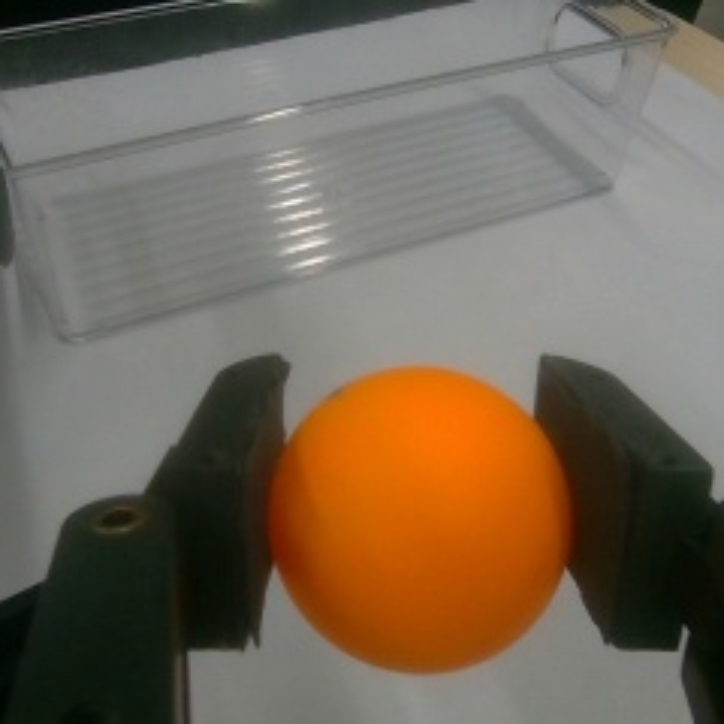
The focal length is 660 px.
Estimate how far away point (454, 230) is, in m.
0.284
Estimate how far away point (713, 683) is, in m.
0.064
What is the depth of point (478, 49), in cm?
33.3
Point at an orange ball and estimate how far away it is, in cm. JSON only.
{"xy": [420, 526], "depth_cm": 6.2}
